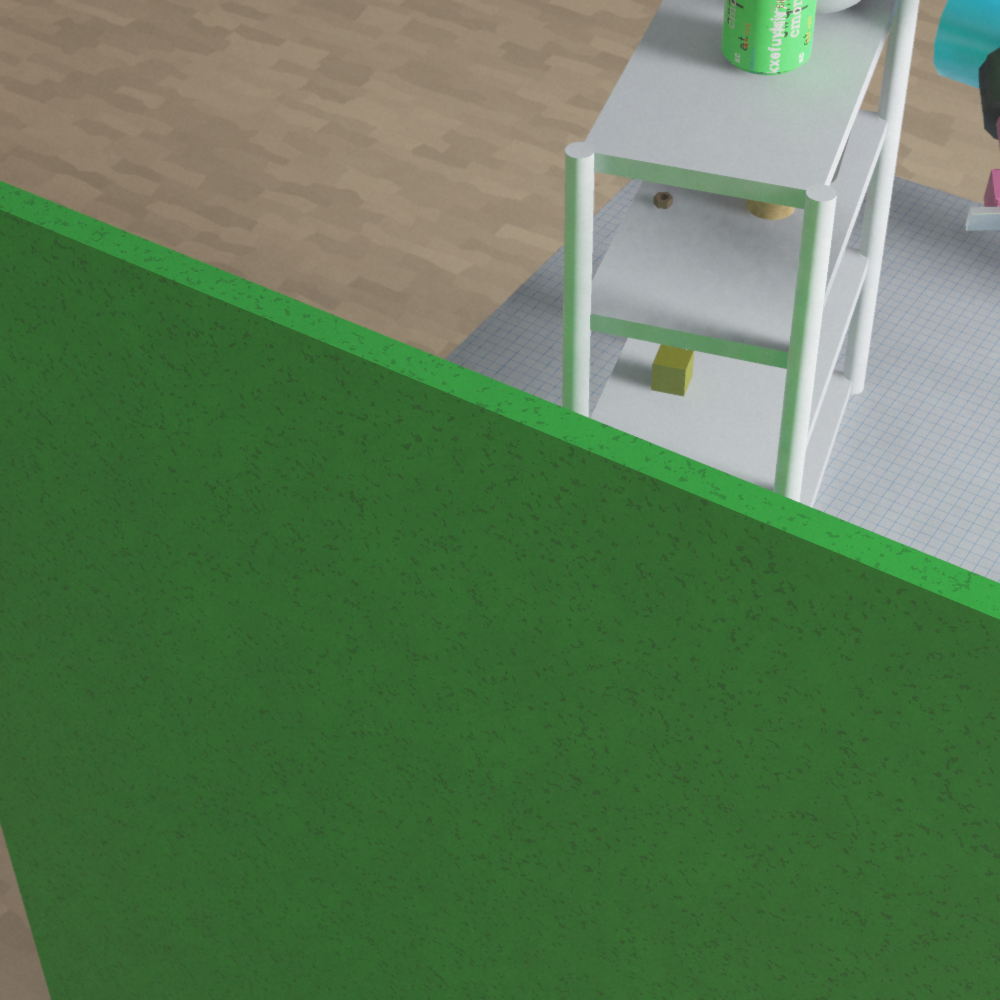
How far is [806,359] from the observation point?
55.64 inches

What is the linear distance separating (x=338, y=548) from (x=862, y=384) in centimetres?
86.8

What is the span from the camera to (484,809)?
1157mm

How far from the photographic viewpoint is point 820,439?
1770 millimetres

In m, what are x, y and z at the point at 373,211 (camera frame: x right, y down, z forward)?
(-0.210, -0.479, 3.365)

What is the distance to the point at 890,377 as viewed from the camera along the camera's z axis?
1855mm

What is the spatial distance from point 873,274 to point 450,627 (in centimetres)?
80.6

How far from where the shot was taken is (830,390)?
1.819m

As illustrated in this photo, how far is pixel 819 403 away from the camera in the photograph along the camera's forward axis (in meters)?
1.602

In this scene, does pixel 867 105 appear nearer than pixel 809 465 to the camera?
No

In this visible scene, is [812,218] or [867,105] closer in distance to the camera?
[812,218]

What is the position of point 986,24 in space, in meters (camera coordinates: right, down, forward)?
(0.344, -0.336, 1.435)

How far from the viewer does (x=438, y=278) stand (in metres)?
3.228

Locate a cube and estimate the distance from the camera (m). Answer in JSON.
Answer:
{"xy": [672, 370], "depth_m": 1.589}

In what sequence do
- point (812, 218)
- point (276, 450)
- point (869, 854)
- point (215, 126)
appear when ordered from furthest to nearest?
point (215, 126) → point (812, 218) → point (276, 450) → point (869, 854)

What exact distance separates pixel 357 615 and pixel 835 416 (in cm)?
79.0

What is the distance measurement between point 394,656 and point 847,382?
82.5cm

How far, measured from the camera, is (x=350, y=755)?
3.952 feet
